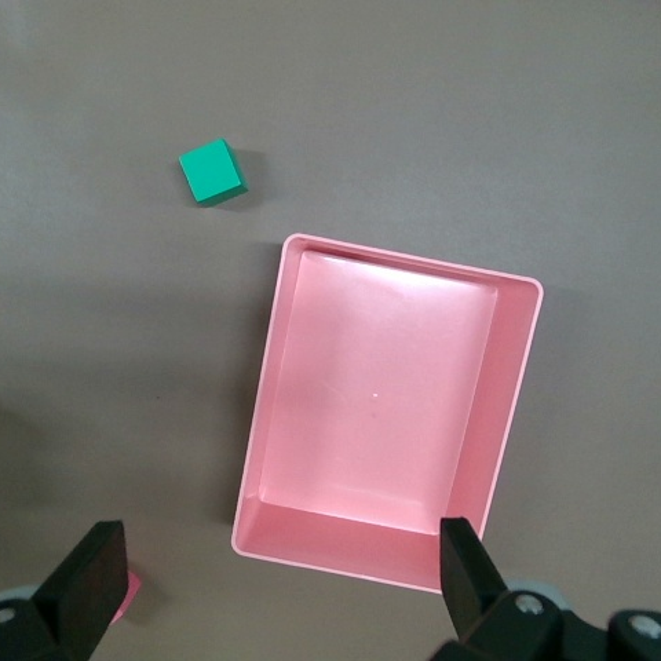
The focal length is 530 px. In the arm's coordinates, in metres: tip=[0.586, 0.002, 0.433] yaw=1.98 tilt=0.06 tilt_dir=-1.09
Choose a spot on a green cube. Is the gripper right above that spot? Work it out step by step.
Green cube: pixel (215, 179)
Where the gripper would land: (329, 339)
Gap right in the image ≈ -0.109 m
Gap up in the image ≈ 0.168 m
Image right, in the arm's axes = (cos(yaw), sin(yaw)) = (cos(1.98), sin(1.98)) = (-0.398, 0.917)
Image up, in the arm's axes = (-sin(yaw), cos(yaw)) = (-0.917, -0.398)
Move = gap right × image right + gap up × image up = -0.109 × (-0.398, 0.917) + 0.168 × (-0.917, -0.398) = (-0.111, -0.167) m
Target = tip + move = (0.586, 0.002) + (-0.111, -0.167) = (0.475, -0.165) m
Distance to move = √((-0.111)² + (-0.167)²) = 0.201 m
Lined up (within 0.02 m)? 0.201 ≥ 0.02, so no
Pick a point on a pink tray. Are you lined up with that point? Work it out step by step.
Pink tray: pixel (395, 357)
Where the gripper would land: (329, 339)
Gap right in the image ≈ 0.074 m
Gap up in the image ≈ -0.021 m
Image right, in the arm's axes = (cos(yaw), sin(yaw)) = (cos(1.98), sin(1.98)) = (-0.398, 0.917)
Image up, in the arm's axes = (-sin(yaw), cos(yaw)) = (-0.917, -0.398)
Move = gap right × image right + gap up × image up = 0.074 × (-0.398, 0.917) + (-0.021) × (-0.917, -0.398) = (-0.010, 0.076) m
Target = tip + move = (0.586, 0.002) + (-0.010, 0.076) = (0.576, 0.078) m
Distance to move = √((-0.010)² + 0.076²) = 0.077 m
Lined up (within 0.02 m)? 0.077 ≥ 0.02, so no
